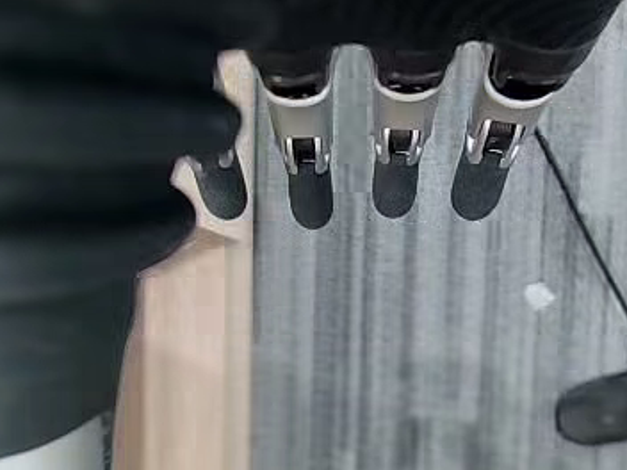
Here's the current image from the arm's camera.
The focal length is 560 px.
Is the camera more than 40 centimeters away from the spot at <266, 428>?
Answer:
yes
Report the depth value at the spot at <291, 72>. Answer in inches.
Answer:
Roughly 5.0 inches.
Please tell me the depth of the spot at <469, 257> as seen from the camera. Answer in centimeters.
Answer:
Around 63.9 centimeters.
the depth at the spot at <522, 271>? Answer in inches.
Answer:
Estimated at 24.4 inches.
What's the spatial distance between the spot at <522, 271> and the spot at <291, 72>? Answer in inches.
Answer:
About 21.5 inches, straight-line.
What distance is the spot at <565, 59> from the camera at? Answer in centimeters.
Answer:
That's 10.6 centimeters.
